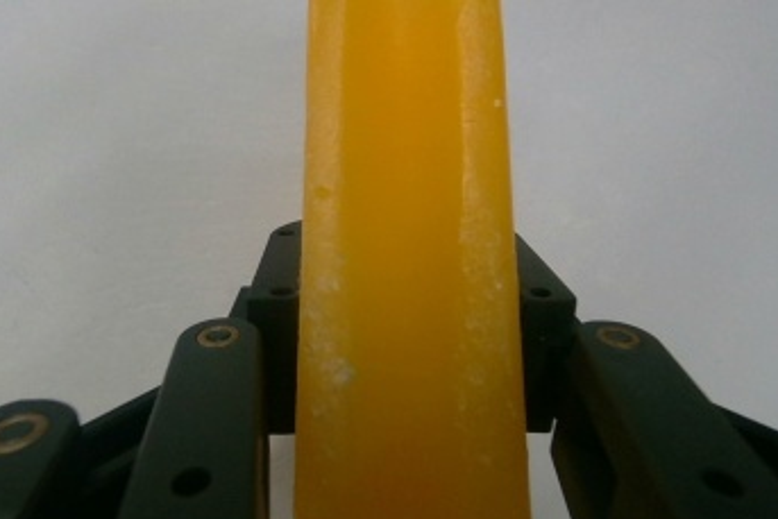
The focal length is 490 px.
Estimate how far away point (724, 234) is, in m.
0.156
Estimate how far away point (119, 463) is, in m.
0.067
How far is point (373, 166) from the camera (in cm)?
7.6
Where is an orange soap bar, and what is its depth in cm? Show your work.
Position in the image: (409, 427)
Edge pixels: (302, 271), (516, 271)
Size in pixels = 516 - 302 = 214 px
Physical size ≈ 3.2 cm
Distance from the camera = focal length · physical size / size in pixels = 490 · 3.2 / 214 = 7.3 cm
